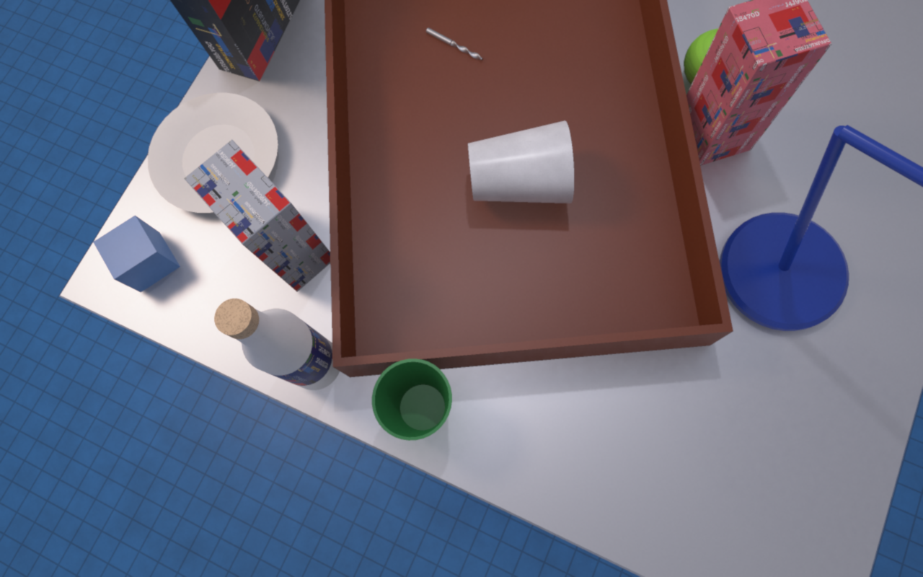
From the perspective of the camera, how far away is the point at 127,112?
179.3cm

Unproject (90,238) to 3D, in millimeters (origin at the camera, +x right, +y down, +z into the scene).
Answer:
(-973, -131, 1694)

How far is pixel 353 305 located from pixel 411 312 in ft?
0.219

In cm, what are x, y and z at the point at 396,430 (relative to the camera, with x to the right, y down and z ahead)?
(-6.4, 14.1, 64.1)

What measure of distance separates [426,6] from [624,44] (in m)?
0.262

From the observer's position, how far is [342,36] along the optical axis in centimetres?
82.7

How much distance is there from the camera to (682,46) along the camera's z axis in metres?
0.813

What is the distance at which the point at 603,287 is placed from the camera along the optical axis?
73.1cm

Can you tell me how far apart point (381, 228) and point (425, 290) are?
0.308ft

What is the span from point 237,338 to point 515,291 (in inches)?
12.87

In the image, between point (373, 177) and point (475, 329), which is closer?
point (475, 329)

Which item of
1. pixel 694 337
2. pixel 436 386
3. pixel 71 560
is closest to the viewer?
pixel 694 337

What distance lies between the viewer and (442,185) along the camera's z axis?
779 millimetres

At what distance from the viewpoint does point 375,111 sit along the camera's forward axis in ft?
2.665

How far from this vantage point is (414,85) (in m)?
0.819

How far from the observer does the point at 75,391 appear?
1583mm

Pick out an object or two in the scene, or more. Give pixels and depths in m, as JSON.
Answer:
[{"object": "cup", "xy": [524, 166], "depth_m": 0.690}, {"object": "bottle", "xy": [278, 343], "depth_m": 0.567}]

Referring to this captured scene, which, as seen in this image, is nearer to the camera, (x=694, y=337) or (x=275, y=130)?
(x=694, y=337)
